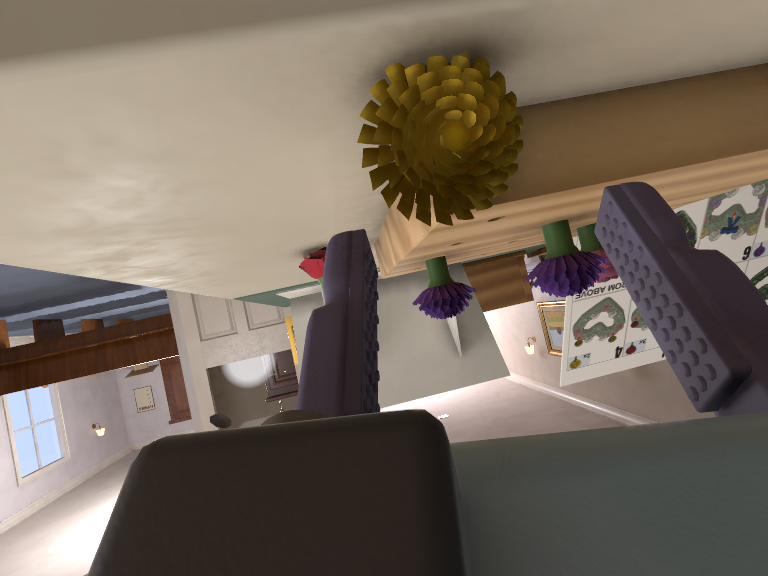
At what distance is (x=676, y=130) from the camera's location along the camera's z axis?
0.597 ft

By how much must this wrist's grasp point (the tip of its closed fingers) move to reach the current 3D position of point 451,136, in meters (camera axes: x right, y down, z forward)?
(0.023, -0.033, 0.001)

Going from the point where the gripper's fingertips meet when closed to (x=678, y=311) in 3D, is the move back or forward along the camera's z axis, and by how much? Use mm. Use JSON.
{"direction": "back", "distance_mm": 40}

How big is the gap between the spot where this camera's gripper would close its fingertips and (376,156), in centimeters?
3.5

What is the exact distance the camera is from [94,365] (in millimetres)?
4487

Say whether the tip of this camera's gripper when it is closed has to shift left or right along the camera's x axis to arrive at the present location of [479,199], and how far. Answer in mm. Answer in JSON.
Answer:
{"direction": "right", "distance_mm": 34}

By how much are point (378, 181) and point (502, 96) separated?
4.6 centimetres

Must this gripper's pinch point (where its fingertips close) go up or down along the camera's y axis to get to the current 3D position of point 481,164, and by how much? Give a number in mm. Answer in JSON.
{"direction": "up", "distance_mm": 27}

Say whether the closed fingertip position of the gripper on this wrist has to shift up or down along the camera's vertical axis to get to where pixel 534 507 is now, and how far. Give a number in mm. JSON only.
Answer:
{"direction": "down", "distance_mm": 38}

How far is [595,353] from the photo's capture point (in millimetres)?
660

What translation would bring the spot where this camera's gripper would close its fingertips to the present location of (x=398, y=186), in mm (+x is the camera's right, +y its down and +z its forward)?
(8, -23, 20)

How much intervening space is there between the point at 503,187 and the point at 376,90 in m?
0.052

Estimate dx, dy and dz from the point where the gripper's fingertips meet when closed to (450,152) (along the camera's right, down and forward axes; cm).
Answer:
(2.3, -2.9, 0.3)

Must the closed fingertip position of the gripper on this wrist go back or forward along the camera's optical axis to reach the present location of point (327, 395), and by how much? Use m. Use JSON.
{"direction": "back", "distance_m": 0.040}

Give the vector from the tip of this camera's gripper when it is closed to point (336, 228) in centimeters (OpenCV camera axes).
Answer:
(-3.6, -3.7, 21.4)

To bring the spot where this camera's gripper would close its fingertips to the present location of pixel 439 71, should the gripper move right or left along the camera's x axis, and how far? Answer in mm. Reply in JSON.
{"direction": "right", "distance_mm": 19}

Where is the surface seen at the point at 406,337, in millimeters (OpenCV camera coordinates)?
(49, 108, 885)

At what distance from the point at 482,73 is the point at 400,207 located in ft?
0.154

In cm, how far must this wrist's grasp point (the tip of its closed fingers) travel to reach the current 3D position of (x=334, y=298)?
2.6

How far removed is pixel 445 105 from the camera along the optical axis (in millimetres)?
118
